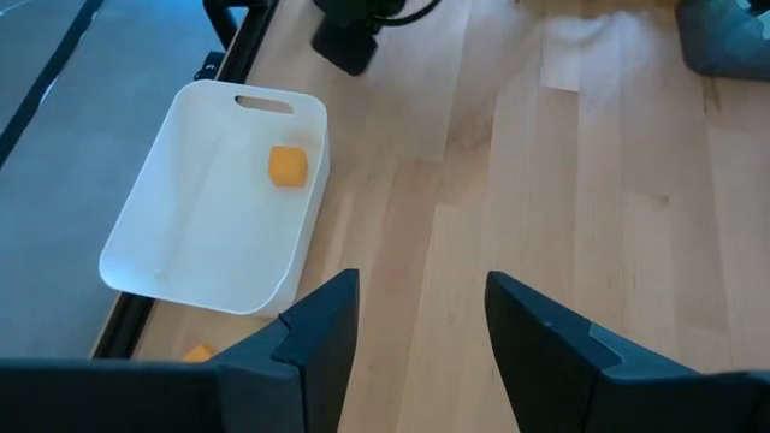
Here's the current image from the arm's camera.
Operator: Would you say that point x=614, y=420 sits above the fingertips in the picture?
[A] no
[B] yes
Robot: A
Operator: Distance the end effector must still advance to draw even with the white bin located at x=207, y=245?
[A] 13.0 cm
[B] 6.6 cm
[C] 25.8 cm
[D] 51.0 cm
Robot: C
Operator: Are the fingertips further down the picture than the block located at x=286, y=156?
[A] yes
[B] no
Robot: A
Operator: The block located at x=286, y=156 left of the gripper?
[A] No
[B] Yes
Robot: B
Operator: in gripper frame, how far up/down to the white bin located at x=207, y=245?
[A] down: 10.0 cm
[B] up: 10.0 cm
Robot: A
